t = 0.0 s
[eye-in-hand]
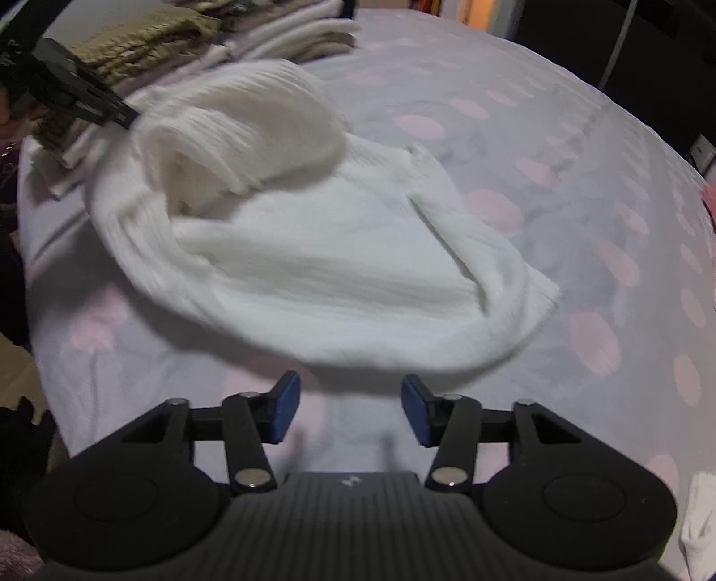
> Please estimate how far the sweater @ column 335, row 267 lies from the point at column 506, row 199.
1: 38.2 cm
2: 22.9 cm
2
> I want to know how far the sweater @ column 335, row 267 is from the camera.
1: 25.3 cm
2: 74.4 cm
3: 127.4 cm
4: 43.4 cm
1
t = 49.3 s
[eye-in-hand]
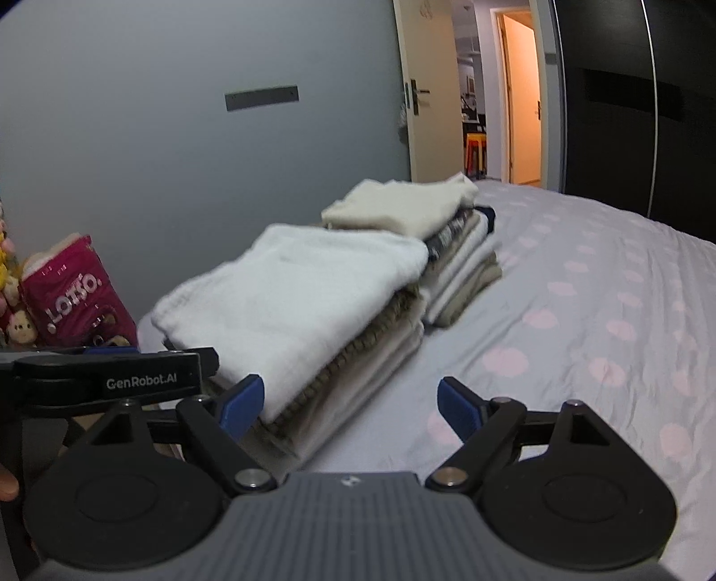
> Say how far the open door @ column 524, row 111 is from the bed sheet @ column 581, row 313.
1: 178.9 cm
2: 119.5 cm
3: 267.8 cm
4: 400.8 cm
4
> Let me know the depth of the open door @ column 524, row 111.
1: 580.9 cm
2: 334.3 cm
2
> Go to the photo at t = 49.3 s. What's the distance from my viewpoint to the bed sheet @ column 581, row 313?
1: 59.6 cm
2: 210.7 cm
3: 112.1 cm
1
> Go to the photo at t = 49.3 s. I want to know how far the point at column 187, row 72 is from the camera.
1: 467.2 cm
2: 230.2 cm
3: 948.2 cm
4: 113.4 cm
4
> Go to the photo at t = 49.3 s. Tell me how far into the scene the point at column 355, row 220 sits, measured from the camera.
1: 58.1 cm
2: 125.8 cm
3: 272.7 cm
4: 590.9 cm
1
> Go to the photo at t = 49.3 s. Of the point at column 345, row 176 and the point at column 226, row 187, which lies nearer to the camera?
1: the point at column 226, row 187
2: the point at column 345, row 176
1
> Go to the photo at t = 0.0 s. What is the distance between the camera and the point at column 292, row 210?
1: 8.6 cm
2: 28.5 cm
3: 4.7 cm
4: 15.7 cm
2
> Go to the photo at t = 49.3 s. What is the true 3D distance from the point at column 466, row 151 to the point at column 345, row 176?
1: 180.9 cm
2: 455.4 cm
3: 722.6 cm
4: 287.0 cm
4
